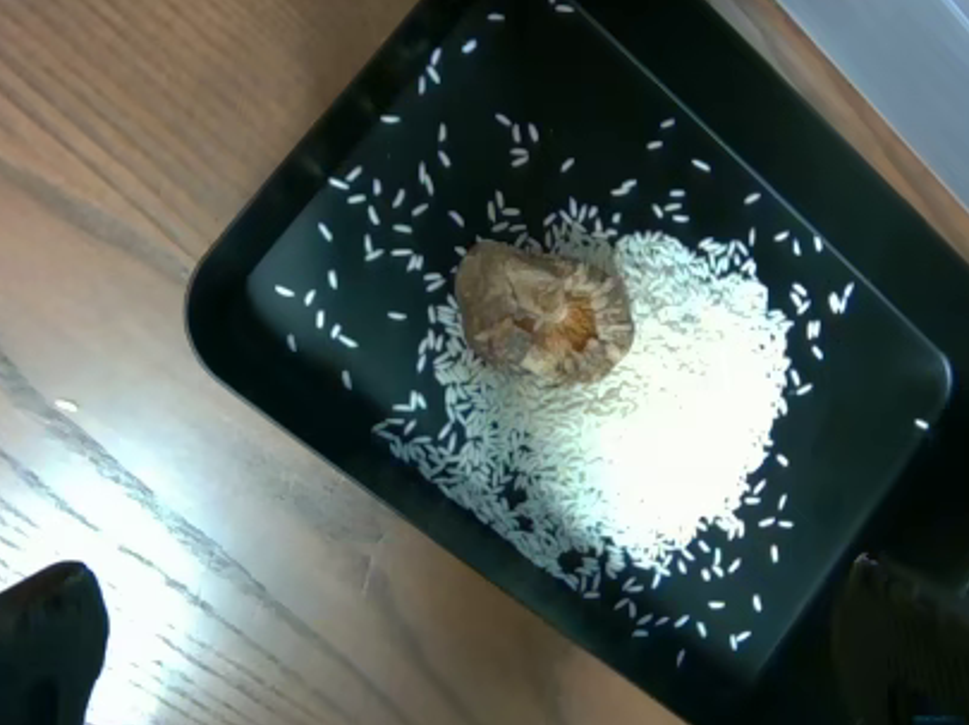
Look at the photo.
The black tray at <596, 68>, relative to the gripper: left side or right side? Right.
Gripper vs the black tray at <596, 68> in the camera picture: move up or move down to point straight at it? Up.
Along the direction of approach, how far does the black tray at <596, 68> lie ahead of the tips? 22.4 cm.
